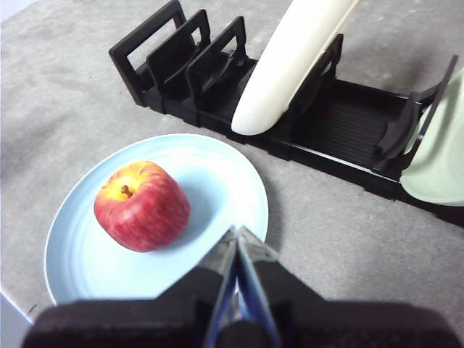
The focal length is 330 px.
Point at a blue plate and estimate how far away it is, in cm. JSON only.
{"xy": [88, 266], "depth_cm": 29.2}
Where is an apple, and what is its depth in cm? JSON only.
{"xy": [141, 206], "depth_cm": 24.3}
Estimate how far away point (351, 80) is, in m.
0.386
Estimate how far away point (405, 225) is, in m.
0.274
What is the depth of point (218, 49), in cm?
35.4
